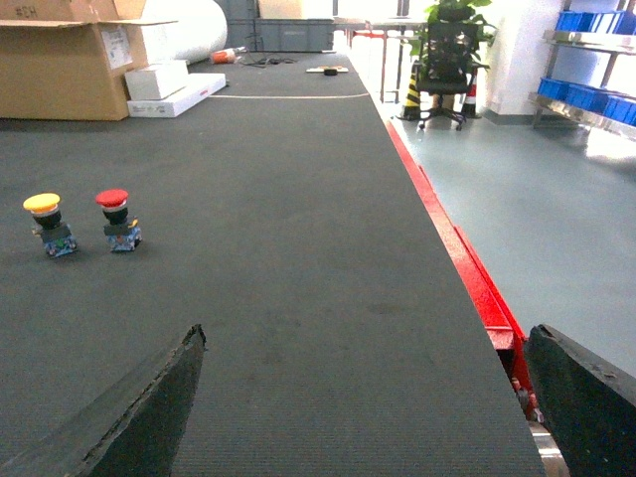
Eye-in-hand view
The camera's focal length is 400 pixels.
the red edge strip seen at 467,277 lateral offset relative to the gripper - 16 centimeters right.
the red edge strip seen at 467,277 along-axis offset from the jaw tips - 34 centimeters.
